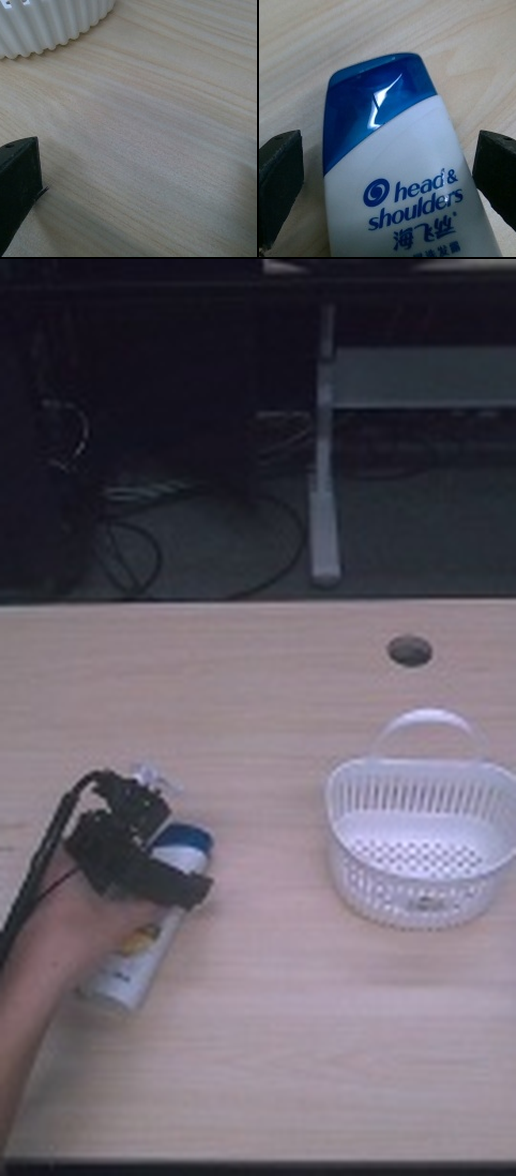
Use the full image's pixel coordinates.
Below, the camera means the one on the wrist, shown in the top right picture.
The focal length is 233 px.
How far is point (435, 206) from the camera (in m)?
0.074
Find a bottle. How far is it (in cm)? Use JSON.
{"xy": [398, 177], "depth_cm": 7.7}
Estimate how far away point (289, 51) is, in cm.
12.2
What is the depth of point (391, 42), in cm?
12.7
